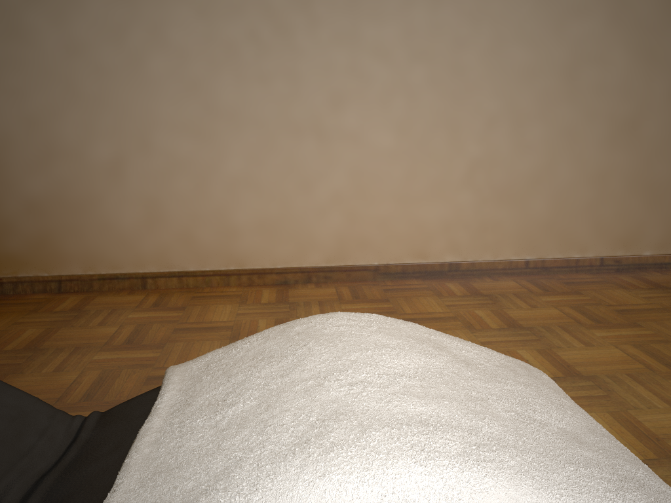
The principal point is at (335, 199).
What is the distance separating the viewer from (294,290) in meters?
3.22

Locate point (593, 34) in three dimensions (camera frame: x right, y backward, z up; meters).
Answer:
(1.50, -3.36, 0.96)

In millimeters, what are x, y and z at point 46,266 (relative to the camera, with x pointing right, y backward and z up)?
(-1613, -3234, -377)

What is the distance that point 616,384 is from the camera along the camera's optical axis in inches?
78.4

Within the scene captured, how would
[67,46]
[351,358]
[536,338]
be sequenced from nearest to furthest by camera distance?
1. [351,358]
2. [536,338]
3. [67,46]

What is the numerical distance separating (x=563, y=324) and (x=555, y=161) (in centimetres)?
118

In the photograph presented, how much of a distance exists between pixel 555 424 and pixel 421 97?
2.60 metres

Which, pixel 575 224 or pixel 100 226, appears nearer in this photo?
pixel 100 226

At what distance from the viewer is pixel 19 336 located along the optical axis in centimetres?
254

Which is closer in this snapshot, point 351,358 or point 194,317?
point 351,358

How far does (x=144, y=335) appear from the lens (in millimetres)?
2536

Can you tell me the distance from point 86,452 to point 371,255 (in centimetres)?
250

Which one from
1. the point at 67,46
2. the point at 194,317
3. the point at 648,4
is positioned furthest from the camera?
the point at 648,4

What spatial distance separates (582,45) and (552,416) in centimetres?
295

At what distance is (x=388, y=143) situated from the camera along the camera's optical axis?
333cm

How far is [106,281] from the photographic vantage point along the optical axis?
10.7 feet

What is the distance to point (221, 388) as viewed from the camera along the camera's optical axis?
955 millimetres

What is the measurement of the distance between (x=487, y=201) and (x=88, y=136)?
229cm

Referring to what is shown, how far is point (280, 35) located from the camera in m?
3.20

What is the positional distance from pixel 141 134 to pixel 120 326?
109 centimetres

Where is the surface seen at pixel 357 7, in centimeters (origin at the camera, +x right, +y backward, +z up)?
(12, -322, 107)

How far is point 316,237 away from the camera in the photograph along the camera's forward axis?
11.0 feet
